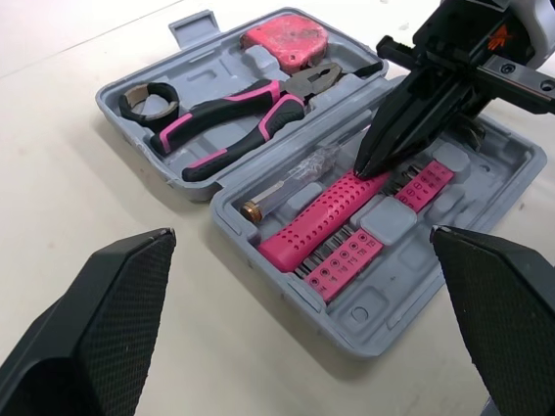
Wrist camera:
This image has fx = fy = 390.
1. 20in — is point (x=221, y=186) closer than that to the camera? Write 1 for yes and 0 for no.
1
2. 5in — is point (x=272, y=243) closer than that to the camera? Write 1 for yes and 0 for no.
0
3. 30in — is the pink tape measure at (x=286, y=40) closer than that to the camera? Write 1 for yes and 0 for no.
1
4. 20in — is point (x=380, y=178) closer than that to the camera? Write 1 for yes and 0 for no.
1
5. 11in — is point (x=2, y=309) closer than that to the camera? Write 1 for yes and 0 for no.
1
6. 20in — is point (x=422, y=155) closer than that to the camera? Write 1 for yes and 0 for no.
1
